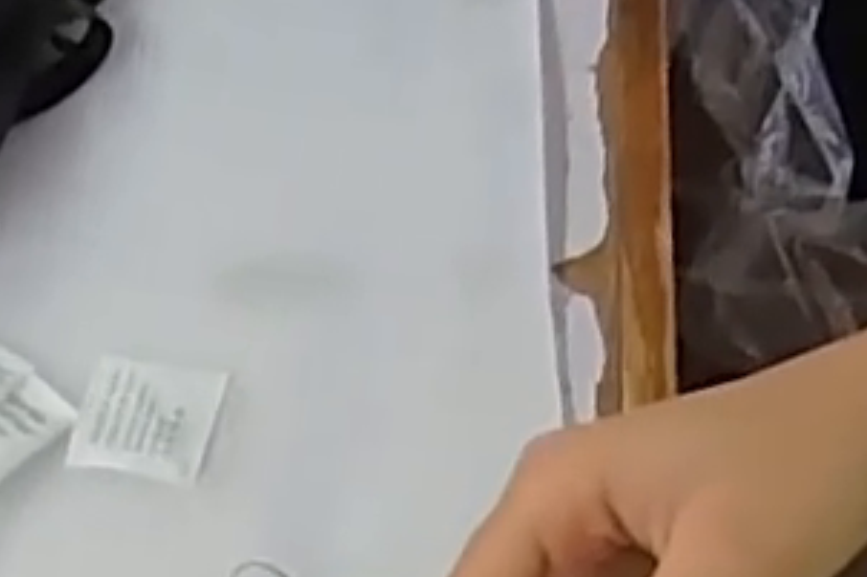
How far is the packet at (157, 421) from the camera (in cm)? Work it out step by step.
Edge pixels: (77, 409), (215, 431)
Physical size ≈ 4.4 cm
Size in pixels = √((215 - 77)² + (431 - 409)²) = 140 px
Focal length ≈ 1620 px
Distance = focal length × physical size / size in pixels = 1620 × 4.4 / 140 = 50.9 cm
